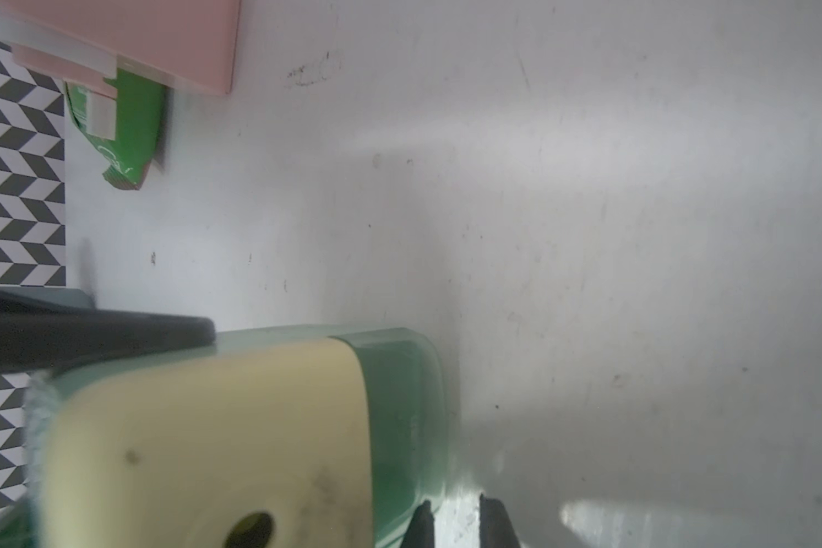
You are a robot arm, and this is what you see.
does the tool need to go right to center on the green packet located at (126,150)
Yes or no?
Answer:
No.
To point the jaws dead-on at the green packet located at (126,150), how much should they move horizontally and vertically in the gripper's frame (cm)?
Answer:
It's 18.8 cm to the left and 6.4 cm up.
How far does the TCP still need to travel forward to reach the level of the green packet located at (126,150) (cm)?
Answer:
Close to 17.6 cm.
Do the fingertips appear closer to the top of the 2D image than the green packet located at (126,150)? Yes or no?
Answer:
No.
